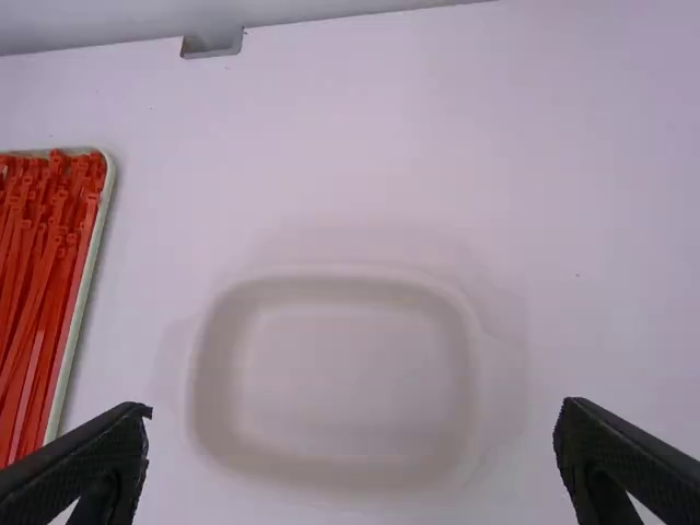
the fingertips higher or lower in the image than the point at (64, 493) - Higher.
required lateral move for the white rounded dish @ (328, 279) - Left.
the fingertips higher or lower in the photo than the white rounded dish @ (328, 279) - Lower.
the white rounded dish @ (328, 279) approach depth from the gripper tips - 8in.
